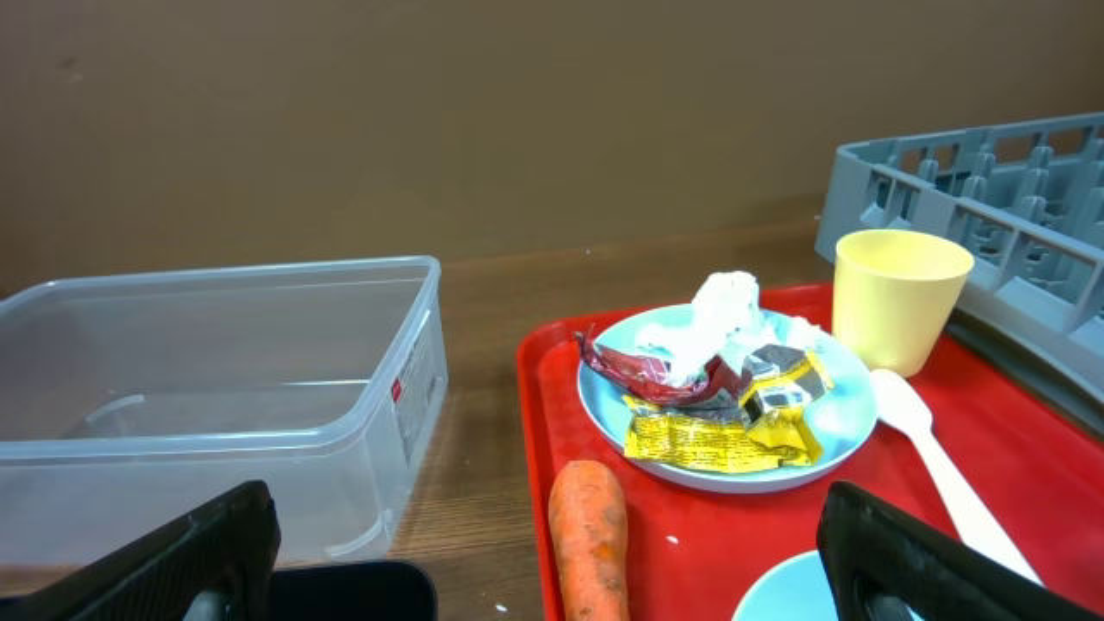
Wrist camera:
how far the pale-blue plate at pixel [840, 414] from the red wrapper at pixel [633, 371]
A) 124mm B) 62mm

A)

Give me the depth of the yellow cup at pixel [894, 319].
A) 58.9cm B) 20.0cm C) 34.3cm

C)

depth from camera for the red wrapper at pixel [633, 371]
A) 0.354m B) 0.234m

A)

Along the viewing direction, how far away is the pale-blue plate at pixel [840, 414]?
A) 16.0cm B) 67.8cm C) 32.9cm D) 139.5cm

C)

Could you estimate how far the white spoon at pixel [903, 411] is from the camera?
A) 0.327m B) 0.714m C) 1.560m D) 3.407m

A)

